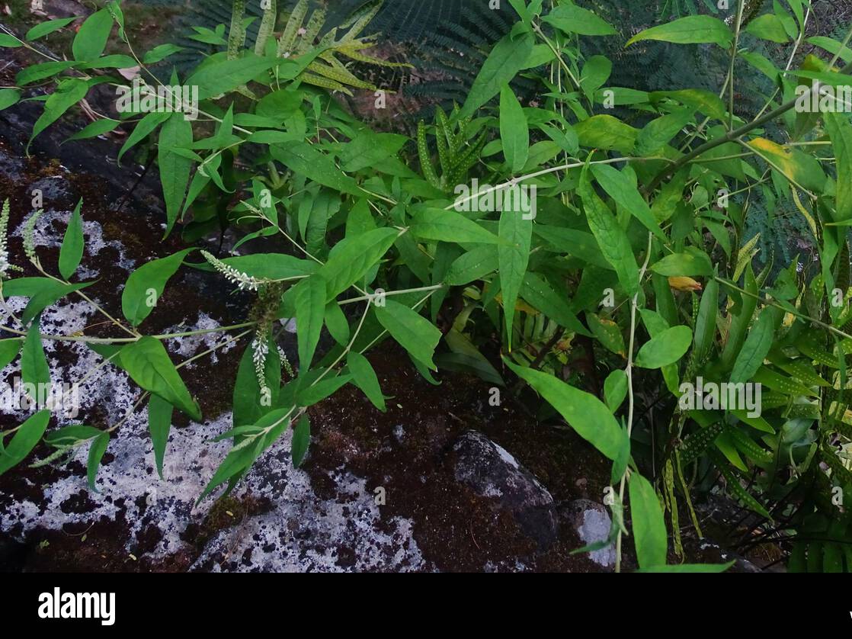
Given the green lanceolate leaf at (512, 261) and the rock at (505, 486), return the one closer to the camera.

the green lanceolate leaf

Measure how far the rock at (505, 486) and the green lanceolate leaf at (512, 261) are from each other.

27.8 centimeters

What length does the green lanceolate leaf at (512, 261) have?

8.3 centimeters

